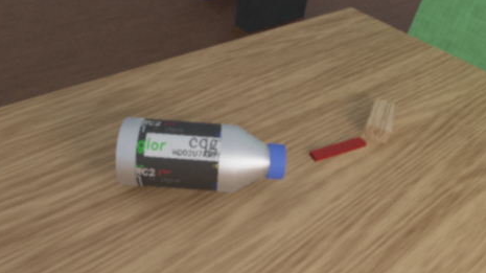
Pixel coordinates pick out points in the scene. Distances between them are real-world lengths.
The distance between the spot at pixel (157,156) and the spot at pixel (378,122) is 237 millimeters.
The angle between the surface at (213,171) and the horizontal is 67°.
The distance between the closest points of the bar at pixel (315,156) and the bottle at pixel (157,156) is 45 millimeters.
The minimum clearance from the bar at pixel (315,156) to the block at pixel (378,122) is 10 millimeters.
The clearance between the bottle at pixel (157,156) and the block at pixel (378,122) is 114 millimeters.
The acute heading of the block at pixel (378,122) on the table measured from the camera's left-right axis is 63°.
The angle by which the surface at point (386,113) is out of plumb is 90°.
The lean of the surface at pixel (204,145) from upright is 63°.
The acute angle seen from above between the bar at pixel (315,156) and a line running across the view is 26°.
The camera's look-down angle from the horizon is 43°.
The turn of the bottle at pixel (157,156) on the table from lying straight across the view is 0°.
